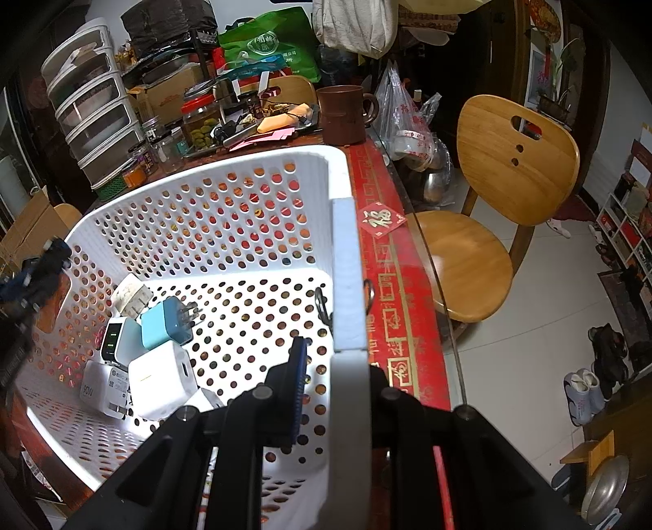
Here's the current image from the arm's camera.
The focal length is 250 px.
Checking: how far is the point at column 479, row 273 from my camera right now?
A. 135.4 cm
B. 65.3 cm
B

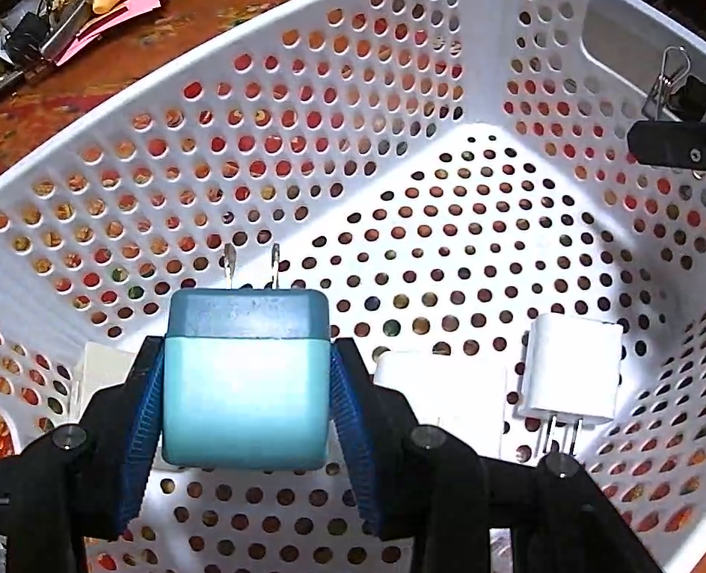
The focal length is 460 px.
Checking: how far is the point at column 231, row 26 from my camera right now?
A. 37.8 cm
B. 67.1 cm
A

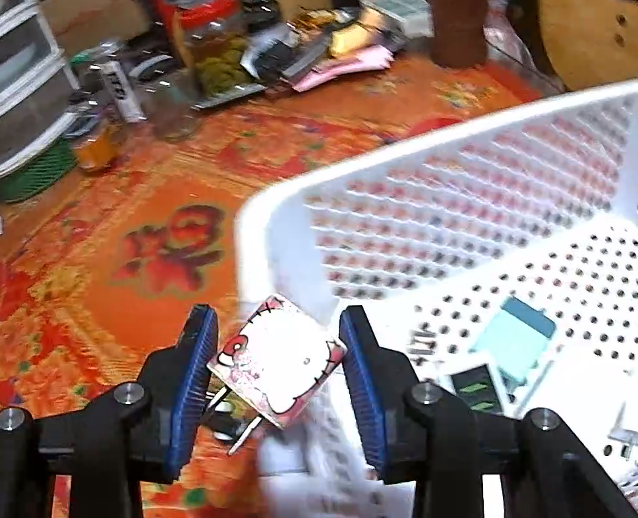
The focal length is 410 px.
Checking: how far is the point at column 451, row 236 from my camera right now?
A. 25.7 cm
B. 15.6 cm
A

